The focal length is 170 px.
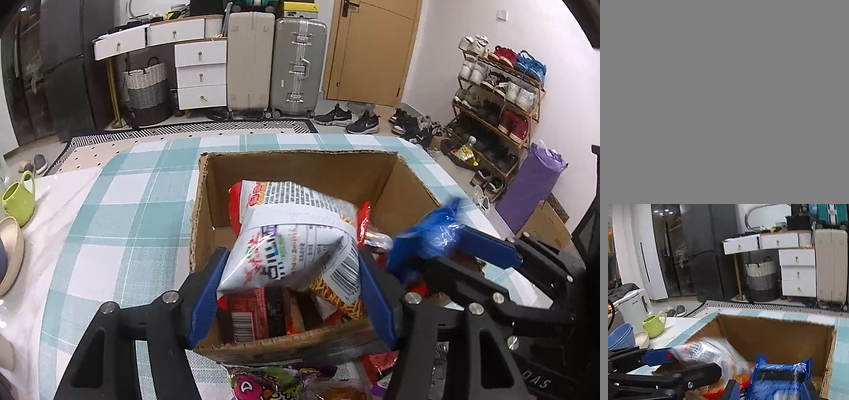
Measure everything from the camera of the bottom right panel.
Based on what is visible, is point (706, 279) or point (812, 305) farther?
point (706, 279)

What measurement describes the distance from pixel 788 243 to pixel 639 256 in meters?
3.08

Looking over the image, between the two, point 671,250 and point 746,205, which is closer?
point 746,205

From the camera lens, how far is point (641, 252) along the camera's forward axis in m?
3.20

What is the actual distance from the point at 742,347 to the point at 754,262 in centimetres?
187.7

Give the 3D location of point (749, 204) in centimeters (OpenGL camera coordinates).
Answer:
(19.8, 137.6, -212.9)

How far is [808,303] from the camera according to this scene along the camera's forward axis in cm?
173.5

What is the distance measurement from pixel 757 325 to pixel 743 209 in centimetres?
236.3

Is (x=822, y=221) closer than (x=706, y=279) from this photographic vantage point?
Yes

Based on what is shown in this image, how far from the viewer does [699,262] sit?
2345 millimetres

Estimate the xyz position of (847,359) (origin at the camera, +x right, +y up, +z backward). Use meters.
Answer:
(0.241, -0.109, -0.274)

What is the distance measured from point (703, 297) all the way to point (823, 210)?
192.8 cm

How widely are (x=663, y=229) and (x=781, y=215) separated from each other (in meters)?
2.02

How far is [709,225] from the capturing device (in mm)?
2028

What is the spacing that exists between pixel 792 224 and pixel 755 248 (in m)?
0.49

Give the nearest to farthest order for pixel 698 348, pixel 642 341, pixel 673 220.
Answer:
pixel 698 348 < pixel 642 341 < pixel 673 220

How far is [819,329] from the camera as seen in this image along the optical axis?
21.2cm

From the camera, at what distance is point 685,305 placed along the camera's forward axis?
271.0 centimetres

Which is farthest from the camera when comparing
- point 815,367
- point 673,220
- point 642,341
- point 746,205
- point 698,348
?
point 673,220

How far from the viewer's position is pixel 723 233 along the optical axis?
84.74 inches

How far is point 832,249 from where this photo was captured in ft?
4.46

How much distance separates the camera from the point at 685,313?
2.30 meters

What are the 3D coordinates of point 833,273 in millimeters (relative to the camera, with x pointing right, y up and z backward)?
(980, 322, -1434)
